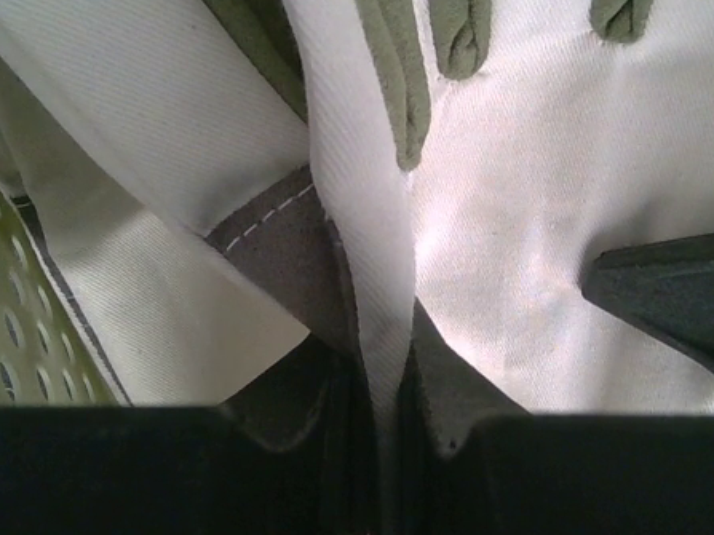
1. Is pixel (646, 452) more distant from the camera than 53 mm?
No.
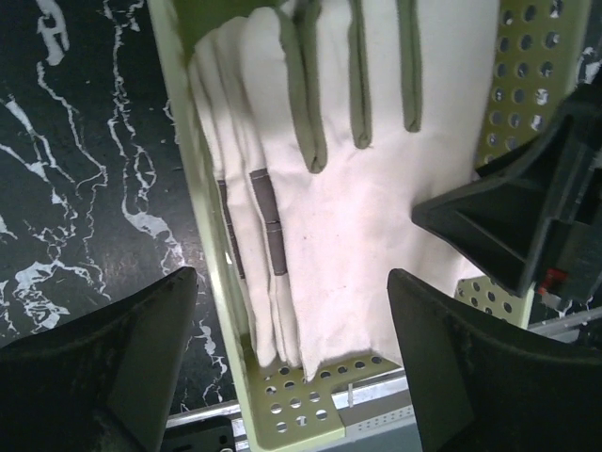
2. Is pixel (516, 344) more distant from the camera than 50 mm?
Yes.
